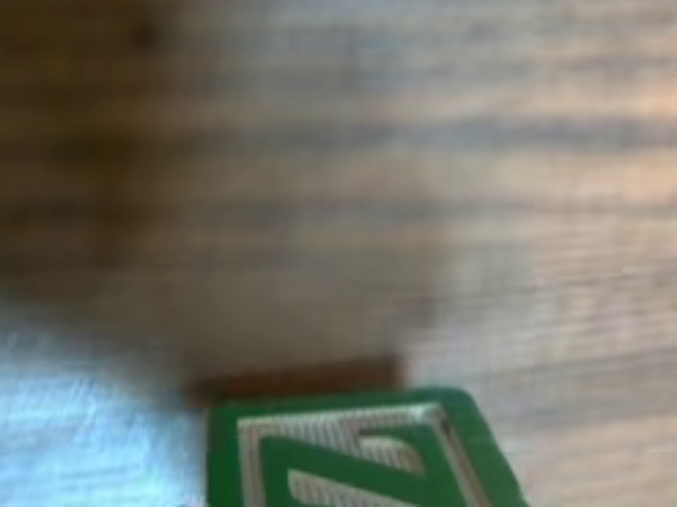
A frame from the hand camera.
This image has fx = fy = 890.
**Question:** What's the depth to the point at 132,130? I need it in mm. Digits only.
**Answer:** 95

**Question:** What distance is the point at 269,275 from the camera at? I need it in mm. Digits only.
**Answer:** 106

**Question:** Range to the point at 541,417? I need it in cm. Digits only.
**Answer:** 12.4

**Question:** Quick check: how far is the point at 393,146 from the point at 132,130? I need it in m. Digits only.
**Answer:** 0.029

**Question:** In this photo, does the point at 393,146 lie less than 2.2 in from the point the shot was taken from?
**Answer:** no

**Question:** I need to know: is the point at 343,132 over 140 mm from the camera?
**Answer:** no

